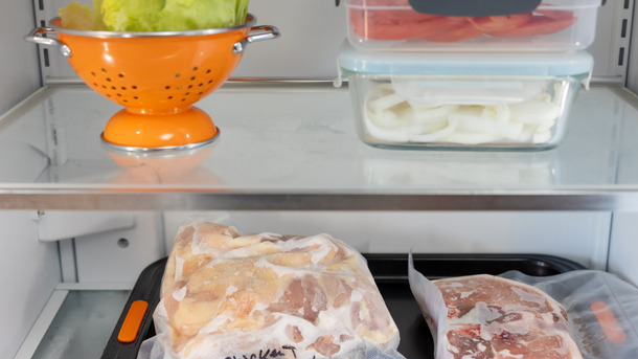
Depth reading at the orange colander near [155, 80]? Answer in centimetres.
Approximately 93.9 centimeters

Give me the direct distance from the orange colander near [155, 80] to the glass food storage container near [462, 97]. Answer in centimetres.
Approximately 24.0 centimeters

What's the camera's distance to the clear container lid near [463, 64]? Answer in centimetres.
Approximately 91.2 centimeters

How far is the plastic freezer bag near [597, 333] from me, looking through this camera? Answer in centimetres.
Approximately 111.1 centimeters

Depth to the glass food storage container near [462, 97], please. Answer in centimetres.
Approximately 92.7 centimeters

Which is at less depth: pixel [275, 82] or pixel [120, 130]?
Pixel [120, 130]

